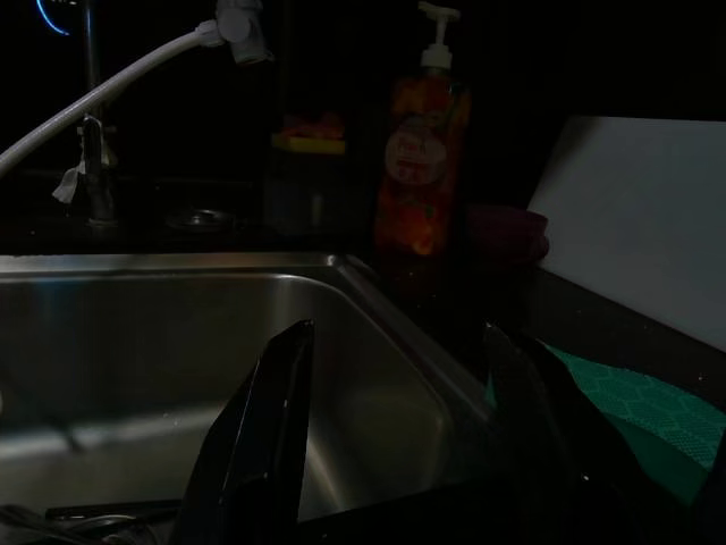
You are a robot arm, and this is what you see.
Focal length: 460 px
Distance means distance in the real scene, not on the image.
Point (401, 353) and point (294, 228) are 252 mm apart.
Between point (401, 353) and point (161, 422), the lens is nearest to point (401, 353).
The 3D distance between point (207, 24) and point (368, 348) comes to 326 mm.
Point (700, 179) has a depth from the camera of 457 mm.
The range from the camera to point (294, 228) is 586 mm.
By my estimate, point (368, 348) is 456 mm from the camera.
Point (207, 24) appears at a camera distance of 393 mm.
